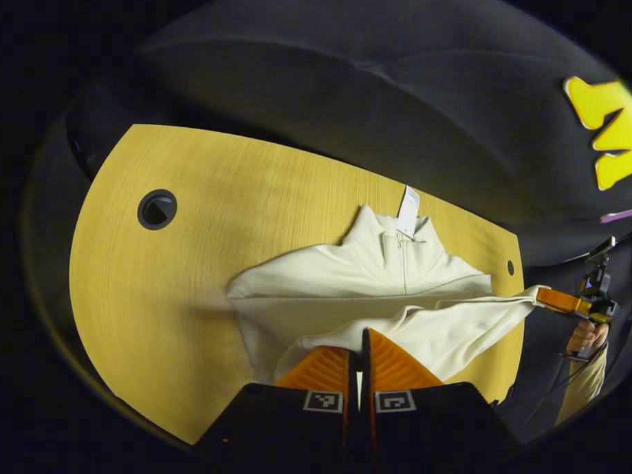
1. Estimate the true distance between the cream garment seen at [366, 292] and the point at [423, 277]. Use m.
Approx. 0.114 meters.
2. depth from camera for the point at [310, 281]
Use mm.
Approx. 259 millimeters.
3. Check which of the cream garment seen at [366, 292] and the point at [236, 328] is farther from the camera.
The cream garment seen at [366, 292].
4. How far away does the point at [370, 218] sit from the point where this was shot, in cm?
Approx. 31.4 centimeters.
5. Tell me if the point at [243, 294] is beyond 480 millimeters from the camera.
No.
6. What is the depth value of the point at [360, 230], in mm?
Approx. 299 millimeters.
